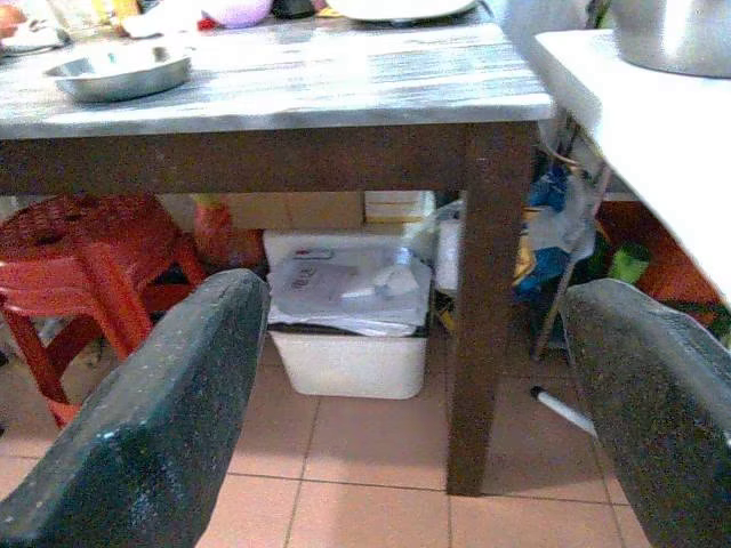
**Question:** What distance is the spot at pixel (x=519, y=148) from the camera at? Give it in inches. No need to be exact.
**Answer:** 17 inches

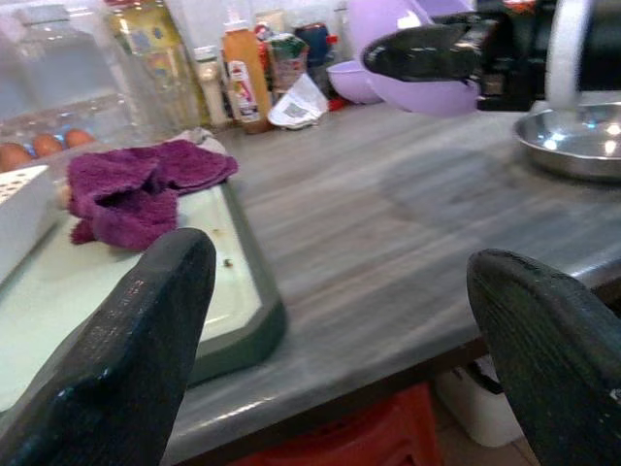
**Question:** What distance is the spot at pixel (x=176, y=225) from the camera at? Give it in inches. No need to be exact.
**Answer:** 13 inches

